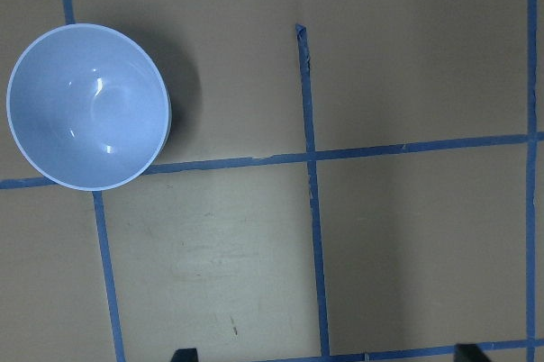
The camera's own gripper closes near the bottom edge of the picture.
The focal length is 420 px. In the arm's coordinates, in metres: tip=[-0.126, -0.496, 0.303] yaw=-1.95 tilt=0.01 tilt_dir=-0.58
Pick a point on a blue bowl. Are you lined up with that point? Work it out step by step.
Blue bowl: pixel (88, 101)
Spot straight below the gripper: (303, 229)
Error right in the image ≈ -0.224 m
Error up in the image ≈ 0.142 m
Image right, in the arm's axes = (cos(yaw), sin(yaw)) = (cos(-1.95), sin(-1.95)) = (-0.370, -0.929)
Image up, in the arm's axes = (-sin(yaw), cos(yaw)) = (0.929, -0.370)
Move = error right × image right + error up × image up = -0.224 × (-0.370, -0.929) + 0.142 × (0.929, -0.370) = (0.215, 0.156) m
Target = tip + move = (-0.126, -0.496) + (0.215, 0.156) = (0.089, -0.340) m
Distance to move = √(0.215² + 0.156²) = 0.266 m
Lined up (within 0.02 m)? 0.266 ≥ 0.02, so no
